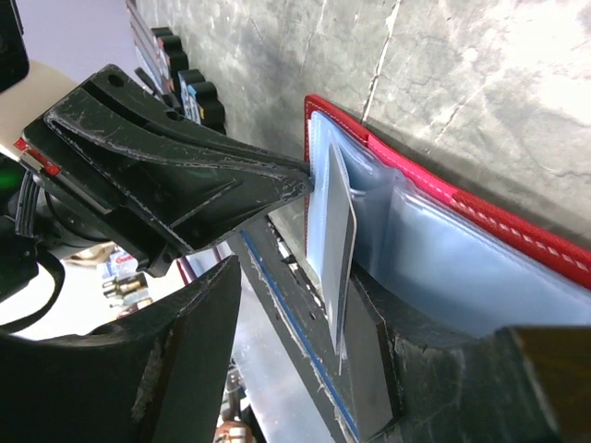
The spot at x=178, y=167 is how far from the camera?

7.1 inches

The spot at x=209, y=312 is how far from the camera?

3.9 inches

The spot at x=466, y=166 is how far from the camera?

4.4 inches

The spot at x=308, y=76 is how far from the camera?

6.8 inches

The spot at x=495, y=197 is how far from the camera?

4.2 inches

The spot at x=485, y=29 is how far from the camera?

3.7 inches

